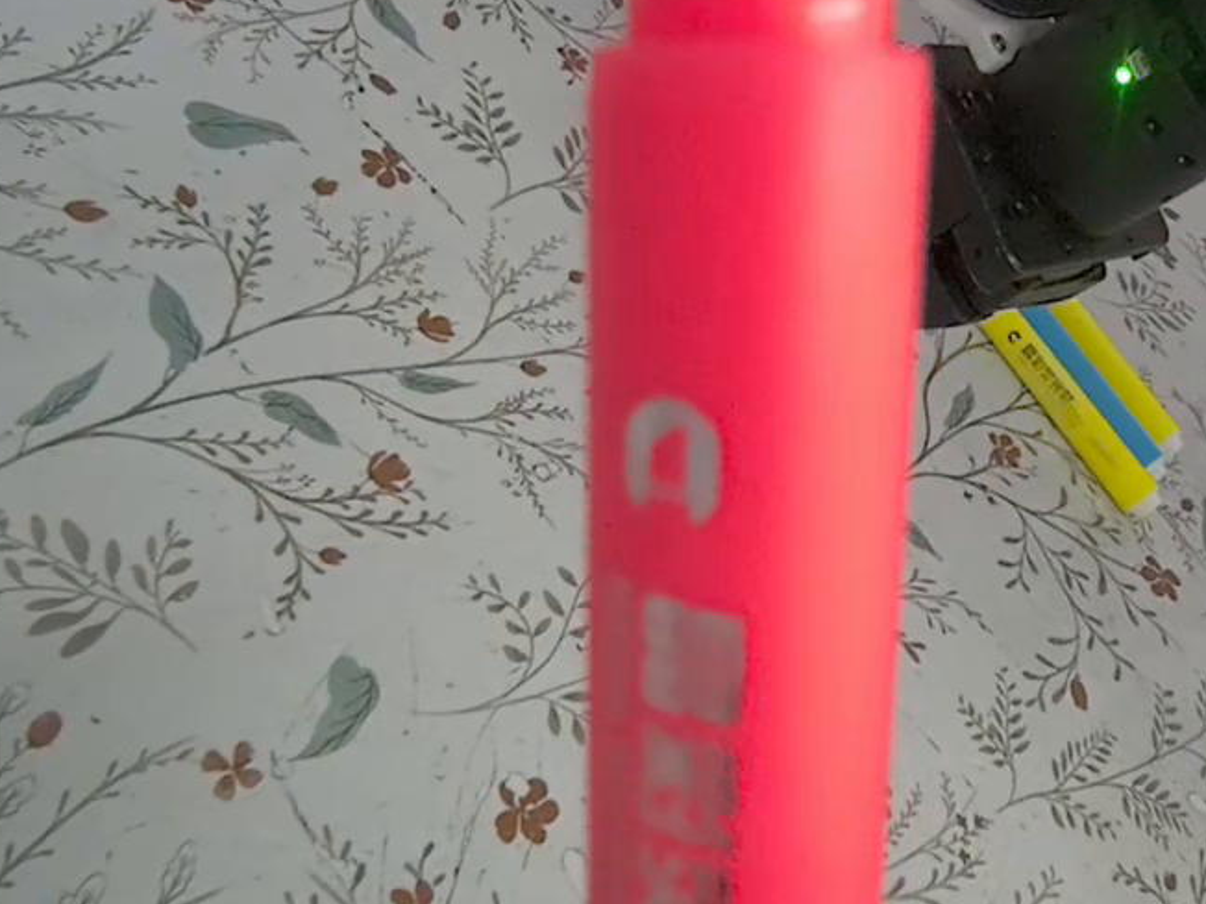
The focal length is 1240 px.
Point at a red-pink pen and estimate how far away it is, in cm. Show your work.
Location: (762, 95)
Endpoints: (588, 457), (905, 462)
Size in pixels = √((905 - 588)² + (462 - 457)²) = 317 px
Real size ≈ 1.4 cm
Depth = focal length × real size / size in pixels = 1240 × 1.4 / 317 = 5.5 cm
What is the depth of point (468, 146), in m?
0.42
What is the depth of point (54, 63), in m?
0.36
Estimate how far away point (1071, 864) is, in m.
0.38
